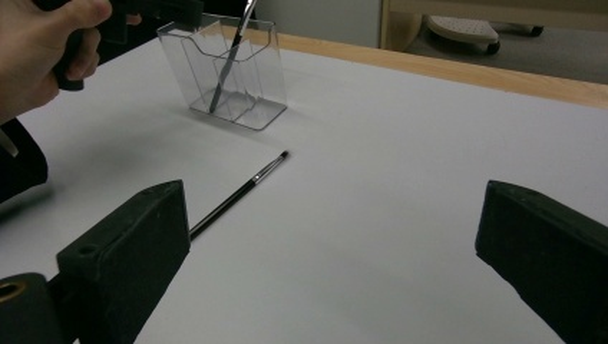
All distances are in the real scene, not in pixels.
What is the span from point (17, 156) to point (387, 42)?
59.99 inches

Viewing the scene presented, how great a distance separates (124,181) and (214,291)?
6.81 inches

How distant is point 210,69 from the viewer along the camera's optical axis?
0.33m

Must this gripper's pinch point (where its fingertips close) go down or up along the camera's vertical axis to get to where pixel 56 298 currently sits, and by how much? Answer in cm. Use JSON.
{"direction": "down", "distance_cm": 1.6}

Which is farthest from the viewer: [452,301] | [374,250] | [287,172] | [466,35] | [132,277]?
[466,35]

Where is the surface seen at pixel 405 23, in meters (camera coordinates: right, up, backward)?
(0.535, 0.780, -1.632)

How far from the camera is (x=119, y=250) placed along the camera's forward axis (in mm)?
61

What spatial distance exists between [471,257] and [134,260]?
0.23 meters

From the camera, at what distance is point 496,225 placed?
0.09m

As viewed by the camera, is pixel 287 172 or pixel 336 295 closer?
pixel 336 295

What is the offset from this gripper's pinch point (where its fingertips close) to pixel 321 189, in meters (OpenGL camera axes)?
(0.008, -0.010, -0.174)

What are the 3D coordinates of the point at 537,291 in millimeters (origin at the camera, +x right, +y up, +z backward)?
(57, -29, -75)

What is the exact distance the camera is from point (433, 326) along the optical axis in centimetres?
19.5

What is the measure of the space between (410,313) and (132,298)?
185 millimetres

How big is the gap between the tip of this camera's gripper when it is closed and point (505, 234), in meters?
0.06

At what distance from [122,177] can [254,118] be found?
0.500 ft

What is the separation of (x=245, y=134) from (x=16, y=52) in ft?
0.67

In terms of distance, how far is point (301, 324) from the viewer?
20.4cm

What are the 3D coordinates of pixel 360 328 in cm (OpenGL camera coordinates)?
(3.7, -10.1, -19.8)

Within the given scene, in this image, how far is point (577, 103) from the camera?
0.37m

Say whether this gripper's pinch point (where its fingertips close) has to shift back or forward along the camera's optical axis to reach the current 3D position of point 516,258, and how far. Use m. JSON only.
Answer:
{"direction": "back", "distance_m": 0.033}

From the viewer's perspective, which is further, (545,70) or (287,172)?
(545,70)

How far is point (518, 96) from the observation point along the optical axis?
0.36 m

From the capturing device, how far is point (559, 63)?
151.7cm

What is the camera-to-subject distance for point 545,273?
7.2 cm

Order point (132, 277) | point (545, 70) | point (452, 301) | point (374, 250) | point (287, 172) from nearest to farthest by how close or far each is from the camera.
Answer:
point (132, 277) < point (452, 301) < point (374, 250) < point (287, 172) < point (545, 70)

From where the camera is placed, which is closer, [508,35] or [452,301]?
[452,301]
